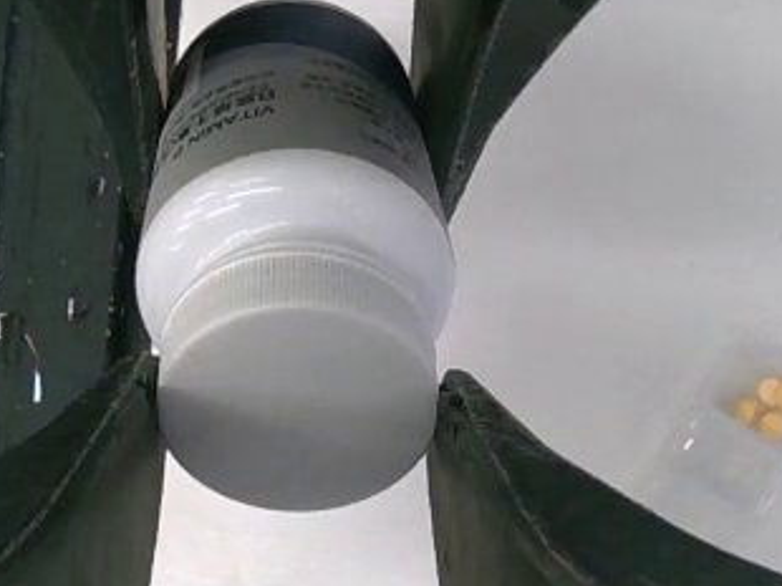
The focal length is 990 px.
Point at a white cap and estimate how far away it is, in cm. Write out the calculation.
Location: (291, 382)
Opposite edges: (162, 381), (435, 381)
Size in pixels = 435 - 162 = 273 px
Actual size ≈ 3.6 cm
Depth = focal length * actual size / size in pixels = 990 * 3.6 / 273 = 13.1 cm
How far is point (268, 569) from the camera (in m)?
0.405
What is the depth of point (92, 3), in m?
0.145
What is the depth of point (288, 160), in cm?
14.2
